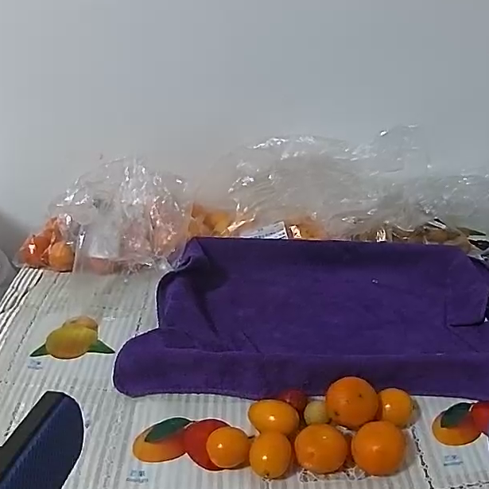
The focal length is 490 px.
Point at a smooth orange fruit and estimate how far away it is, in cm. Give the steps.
Position in the image: (350, 399)
Edges: (340, 378), (362, 425)
Span in pixels = √((362 - 340)² + (425 - 378)²) = 52 px
Real span ≈ 4.0 cm
Distance from the camera = focal length · real span / span in pixels = 490 · 4.0 / 52 = 37.7 cm
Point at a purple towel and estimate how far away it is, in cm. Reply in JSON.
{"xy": [253, 316], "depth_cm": 50.0}
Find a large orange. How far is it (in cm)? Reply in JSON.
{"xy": [381, 442], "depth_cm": 33.4}
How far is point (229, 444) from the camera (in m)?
0.340
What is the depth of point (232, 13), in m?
0.566
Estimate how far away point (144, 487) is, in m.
0.323
